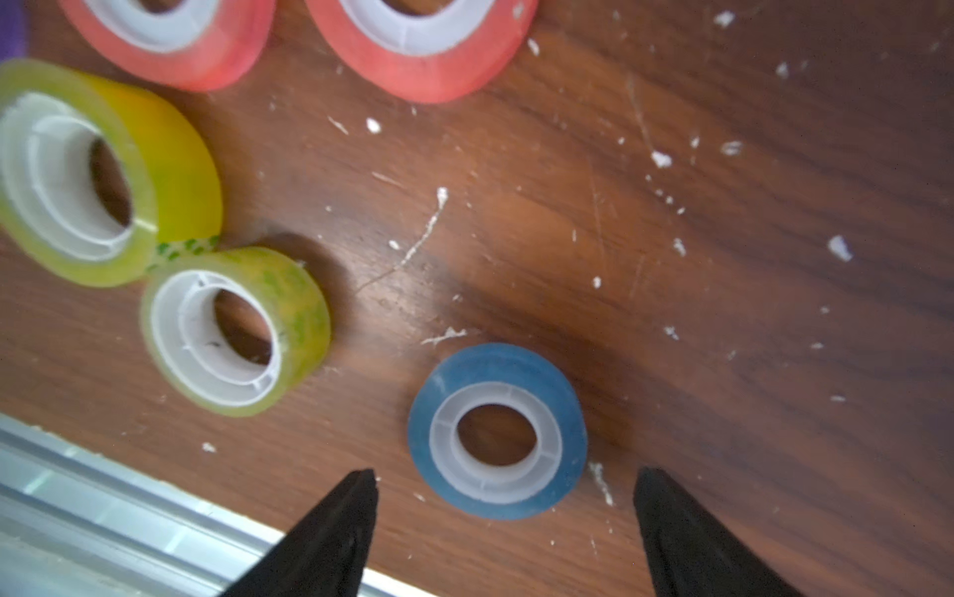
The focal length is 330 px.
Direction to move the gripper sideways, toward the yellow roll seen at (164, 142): left.
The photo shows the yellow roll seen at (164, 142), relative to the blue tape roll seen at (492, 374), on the left.
